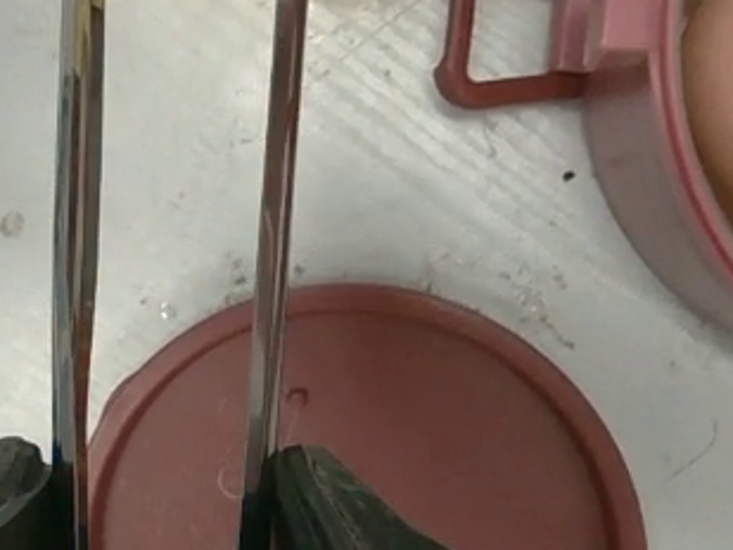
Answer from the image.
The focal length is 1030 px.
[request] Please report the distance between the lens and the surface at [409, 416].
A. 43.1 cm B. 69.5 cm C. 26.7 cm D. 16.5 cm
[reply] C.
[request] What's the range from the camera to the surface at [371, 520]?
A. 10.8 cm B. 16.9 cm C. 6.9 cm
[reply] A.
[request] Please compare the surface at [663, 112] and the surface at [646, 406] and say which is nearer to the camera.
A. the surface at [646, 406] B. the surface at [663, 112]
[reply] B.
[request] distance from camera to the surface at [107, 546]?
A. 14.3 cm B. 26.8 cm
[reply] B.
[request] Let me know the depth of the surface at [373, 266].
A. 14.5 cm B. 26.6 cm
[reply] B.
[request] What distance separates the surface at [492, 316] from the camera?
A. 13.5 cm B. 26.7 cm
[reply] B.
